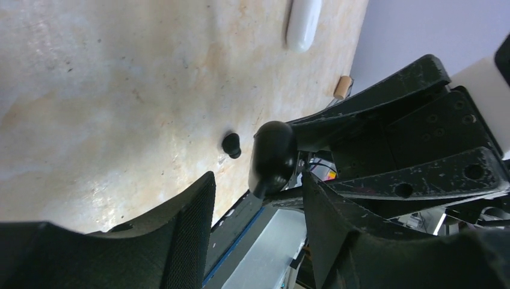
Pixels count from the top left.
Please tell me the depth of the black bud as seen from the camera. roughly 23.7 cm
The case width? roughly 2.4 cm
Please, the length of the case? roughly 4.1 cm
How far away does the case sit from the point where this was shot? roughly 13.4 cm
